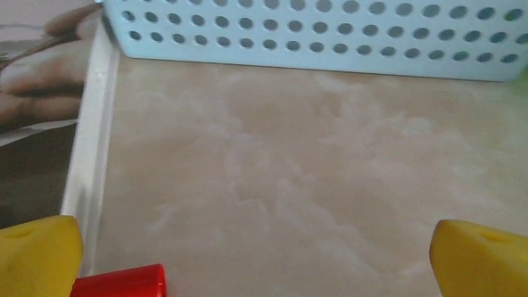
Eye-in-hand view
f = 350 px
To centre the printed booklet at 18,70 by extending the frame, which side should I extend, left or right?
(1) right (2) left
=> (2) left
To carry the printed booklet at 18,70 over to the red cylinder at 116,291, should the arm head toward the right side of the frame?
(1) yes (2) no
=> (1) yes
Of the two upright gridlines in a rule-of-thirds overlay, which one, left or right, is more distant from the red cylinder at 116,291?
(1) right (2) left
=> (1) right
